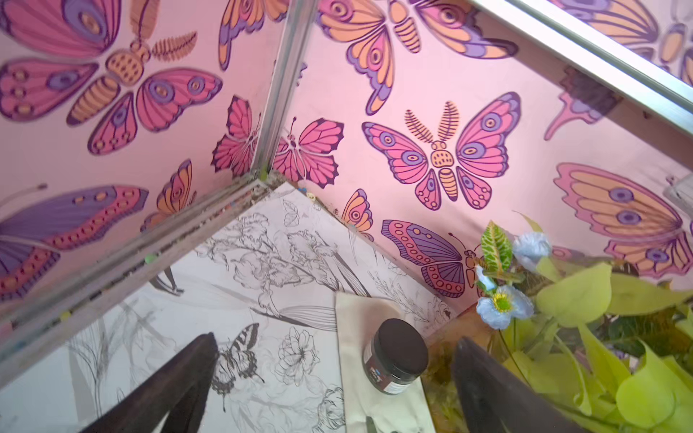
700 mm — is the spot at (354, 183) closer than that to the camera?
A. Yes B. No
A
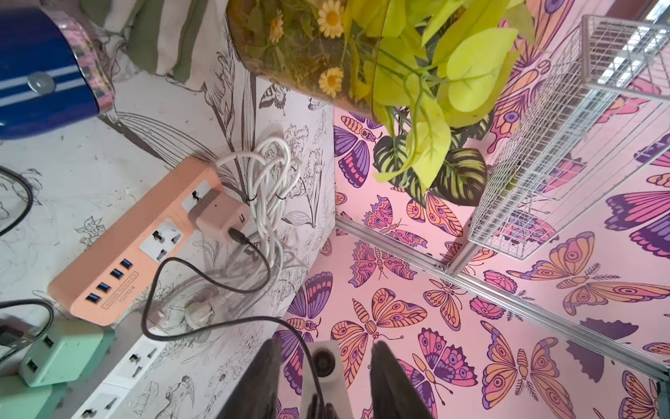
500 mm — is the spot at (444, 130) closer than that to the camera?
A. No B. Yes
B
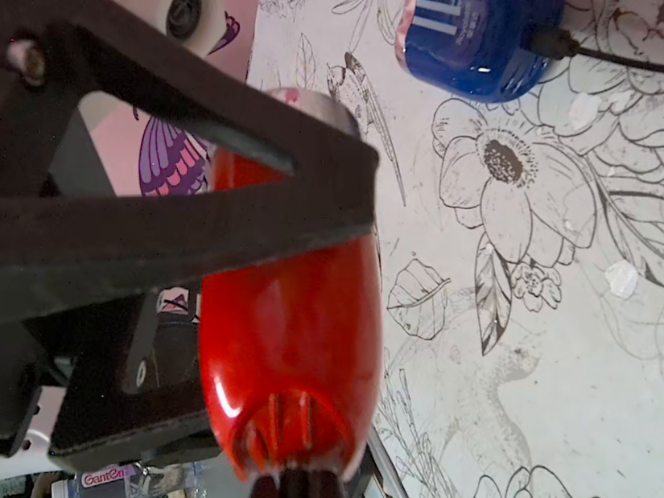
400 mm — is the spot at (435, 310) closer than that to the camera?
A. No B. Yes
B
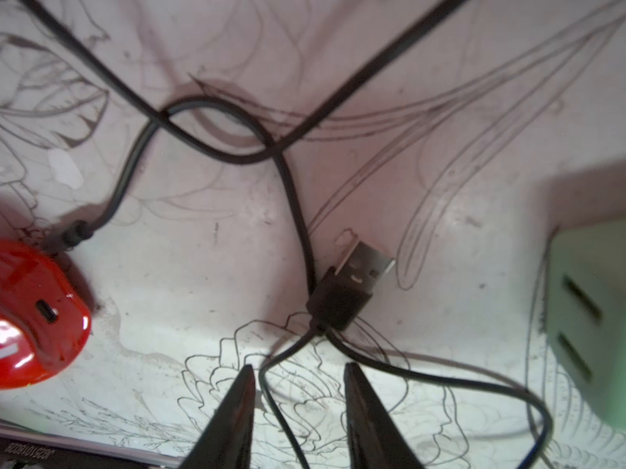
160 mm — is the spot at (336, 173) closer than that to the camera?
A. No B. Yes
B
